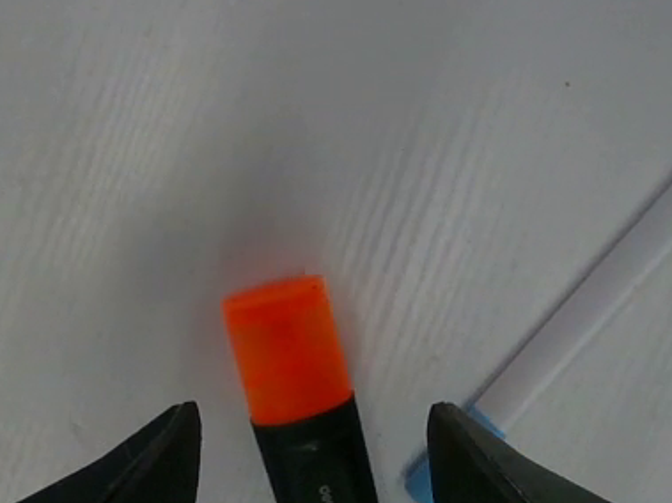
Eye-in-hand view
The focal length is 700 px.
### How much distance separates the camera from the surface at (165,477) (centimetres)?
Around 11.4 cm.

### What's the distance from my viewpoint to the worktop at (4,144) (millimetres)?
Roughly 167 mm.

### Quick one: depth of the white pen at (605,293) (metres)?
Around 0.193 m.

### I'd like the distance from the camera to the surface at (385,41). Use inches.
Estimated at 7.1 in.

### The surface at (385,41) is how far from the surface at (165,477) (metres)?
About 0.119 m, straight-line.

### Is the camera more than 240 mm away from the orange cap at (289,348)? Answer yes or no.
No

